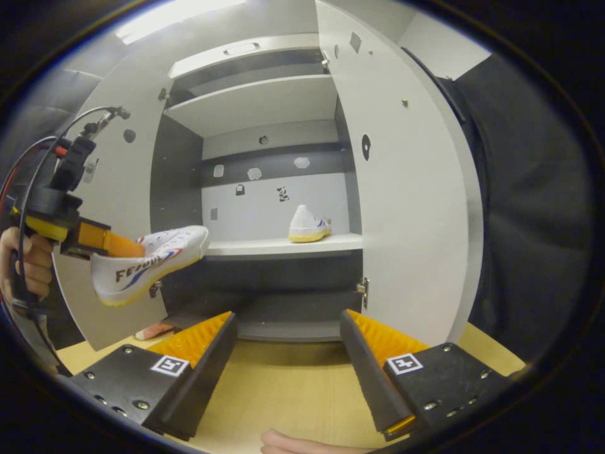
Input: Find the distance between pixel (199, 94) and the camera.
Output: The camera is 0.520 meters from pixel (199, 94).
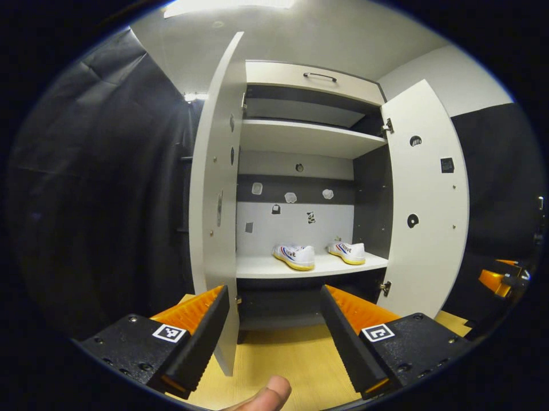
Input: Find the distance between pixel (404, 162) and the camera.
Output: The camera is 0.399 meters from pixel (404, 162).
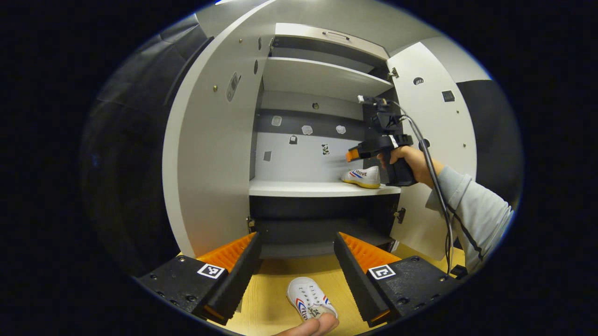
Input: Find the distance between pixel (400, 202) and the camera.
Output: The camera is 0.372 meters from pixel (400, 202).
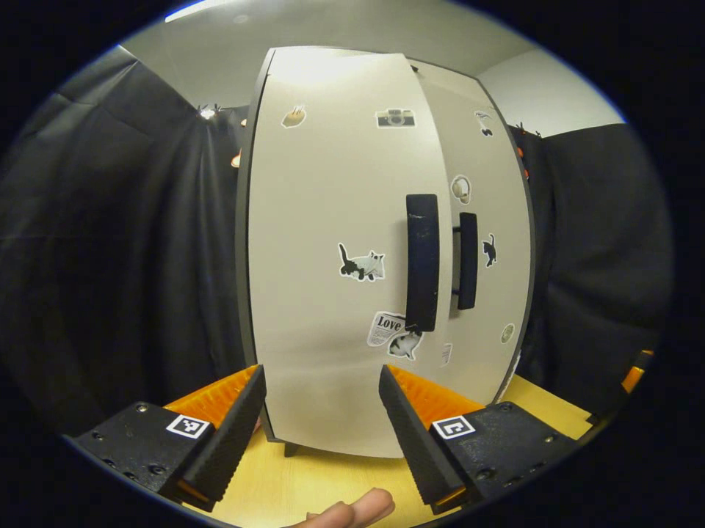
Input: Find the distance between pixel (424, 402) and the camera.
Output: The camera is 0.094 meters from pixel (424, 402).
